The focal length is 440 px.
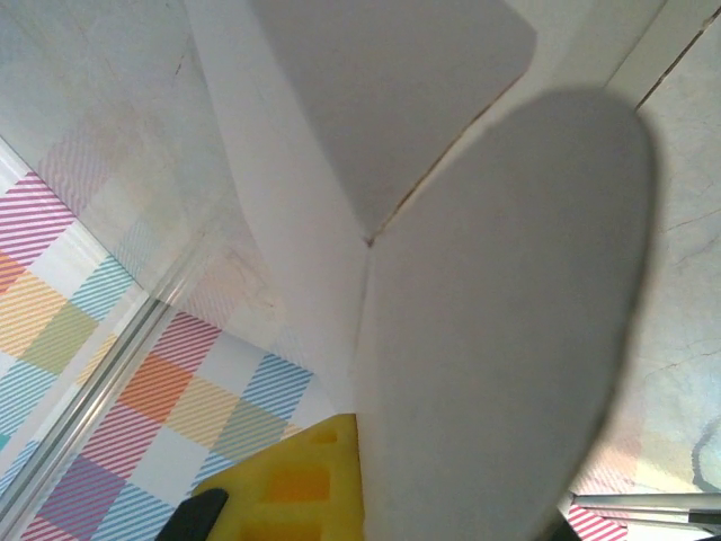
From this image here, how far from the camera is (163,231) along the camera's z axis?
1.406 feet

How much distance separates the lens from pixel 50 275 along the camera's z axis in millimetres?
530

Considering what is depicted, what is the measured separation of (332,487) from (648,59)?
0.141m

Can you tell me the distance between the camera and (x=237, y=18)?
6.90 inches

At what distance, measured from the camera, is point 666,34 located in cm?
11.9

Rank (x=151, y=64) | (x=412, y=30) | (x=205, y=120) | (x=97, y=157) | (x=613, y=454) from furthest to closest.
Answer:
1. (x=613, y=454)
2. (x=97, y=157)
3. (x=205, y=120)
4. (x=151, y=64)
5. (x=412, y=30)

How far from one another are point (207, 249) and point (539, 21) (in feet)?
1.147

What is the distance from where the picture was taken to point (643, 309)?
0.717ft

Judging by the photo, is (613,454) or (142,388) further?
(142,388)

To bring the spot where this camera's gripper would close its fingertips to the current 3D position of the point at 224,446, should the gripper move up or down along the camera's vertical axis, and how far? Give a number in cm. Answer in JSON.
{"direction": "down", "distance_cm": 23.1}

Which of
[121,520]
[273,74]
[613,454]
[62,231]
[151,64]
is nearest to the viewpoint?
[273,74]

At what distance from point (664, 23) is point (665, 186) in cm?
6.1

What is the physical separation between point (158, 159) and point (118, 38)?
0.326ft

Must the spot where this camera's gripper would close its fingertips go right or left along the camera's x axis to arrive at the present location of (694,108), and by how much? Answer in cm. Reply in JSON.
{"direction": "right", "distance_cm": 10.0}

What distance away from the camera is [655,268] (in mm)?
192

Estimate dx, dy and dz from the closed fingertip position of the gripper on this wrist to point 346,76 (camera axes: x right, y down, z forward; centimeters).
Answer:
(-0.5, -11.1, 7.8)

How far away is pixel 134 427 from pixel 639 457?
662 mm

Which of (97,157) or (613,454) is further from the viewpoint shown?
(613,454)

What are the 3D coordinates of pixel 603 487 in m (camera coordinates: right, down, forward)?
(0.290, 0.251, 0.512)

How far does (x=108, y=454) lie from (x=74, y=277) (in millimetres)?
282

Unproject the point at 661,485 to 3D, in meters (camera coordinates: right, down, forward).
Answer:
(0.294, 0.204, 0.421)

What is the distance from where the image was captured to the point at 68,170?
403 mm

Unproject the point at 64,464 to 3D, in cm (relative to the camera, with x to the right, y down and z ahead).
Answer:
(-42.9, 28.4, 64.7)

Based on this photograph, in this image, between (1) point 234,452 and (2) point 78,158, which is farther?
(1) point 234,452

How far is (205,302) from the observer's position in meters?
0.594

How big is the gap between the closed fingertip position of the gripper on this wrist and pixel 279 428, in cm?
64.0

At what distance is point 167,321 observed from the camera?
0.751m
